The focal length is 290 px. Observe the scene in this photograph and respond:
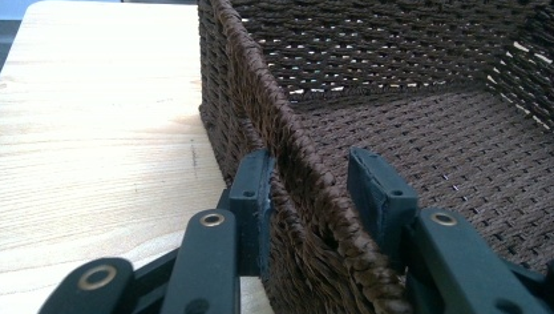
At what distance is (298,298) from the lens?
0.112 metres

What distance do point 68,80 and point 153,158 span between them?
129mm

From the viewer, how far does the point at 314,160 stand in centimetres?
8.3

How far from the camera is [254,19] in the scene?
215 mm

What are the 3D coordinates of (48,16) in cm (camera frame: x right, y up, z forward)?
(-26.3, 16.1, 33.2)

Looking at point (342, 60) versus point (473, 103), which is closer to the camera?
point (342, 60)

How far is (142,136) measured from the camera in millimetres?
240

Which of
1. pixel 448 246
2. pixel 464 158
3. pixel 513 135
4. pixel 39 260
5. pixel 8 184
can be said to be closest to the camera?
pixel 448 246

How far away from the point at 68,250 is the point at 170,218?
0.060 meters

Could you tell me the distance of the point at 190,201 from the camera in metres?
0.207

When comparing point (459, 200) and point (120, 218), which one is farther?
point (459, 200)

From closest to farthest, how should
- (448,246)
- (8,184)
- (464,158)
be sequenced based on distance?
(448,246) < (8,184) < (464,158)

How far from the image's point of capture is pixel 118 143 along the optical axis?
23.1cm

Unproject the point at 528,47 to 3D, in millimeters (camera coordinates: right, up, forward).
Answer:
(275, 120, 312)

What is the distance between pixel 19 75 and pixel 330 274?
0.326 m

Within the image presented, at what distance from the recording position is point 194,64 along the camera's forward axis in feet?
1.043

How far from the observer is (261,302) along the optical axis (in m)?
0.172

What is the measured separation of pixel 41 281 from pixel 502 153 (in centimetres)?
37.7

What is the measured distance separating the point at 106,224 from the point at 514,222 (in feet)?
0.982

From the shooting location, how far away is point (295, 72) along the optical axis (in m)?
0.255

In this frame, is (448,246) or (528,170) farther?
(528,170)

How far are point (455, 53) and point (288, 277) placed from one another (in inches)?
12.27

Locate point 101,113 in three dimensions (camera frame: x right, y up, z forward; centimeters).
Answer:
(-15.2, 3.7, 24.9)
